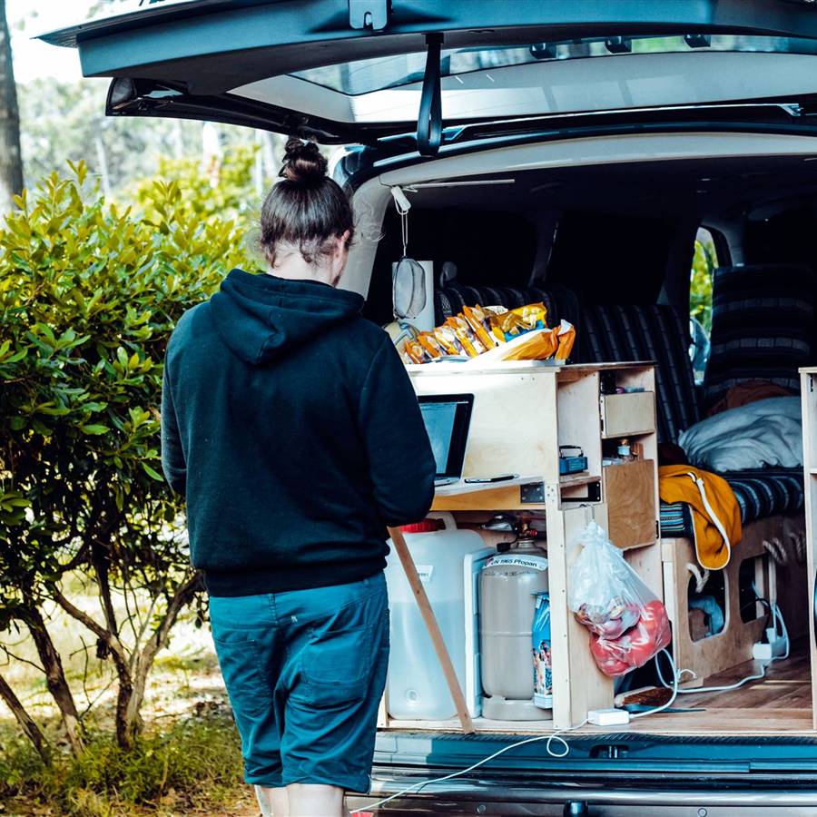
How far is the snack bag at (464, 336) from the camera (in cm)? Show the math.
Edges: (451, 316), (479, 355)
True size ~ 14.6 cm
Apparent size = sqrt((479 - 451)**2 + (355 - 316)**2) = 48 px
Focal length ~ 2370 px
Depth = focal length * true size / apparent size = 2370 * 14.6 / 48 = 720.9 cm
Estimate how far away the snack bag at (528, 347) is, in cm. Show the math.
Edges: (502, 356), (554, 353)
True size ~ 15.4 cm
Apparent size = sqrt((554 - 502)**2 + (356 - 353)**2) = 52 px
Depth = focal length * true size / apparent size = 2370 * 15.4 / 52 = 701.9 cm
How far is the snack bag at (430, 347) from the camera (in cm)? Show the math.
Edges: (422, 331), (439, 359)
True size ~ 10.2 cm
Apparent size = sqrt((439 - 422)**2 + (359 - 331)**2) = 33 px
Depth = focal length * true size / apparent size = 2370 * 10.2 / 33 = 732.5 cm
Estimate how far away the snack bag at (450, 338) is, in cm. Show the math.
Edges: (440, 326), (456, 356)
True size ~ 10.5 cm
Apparent size = sqrt((456 - 440)**2 + (356 - 326)**2) = 34 px
Depth = focal length * true size / apparent size = 2370 * 10.5 / 34 = 731.9 cm
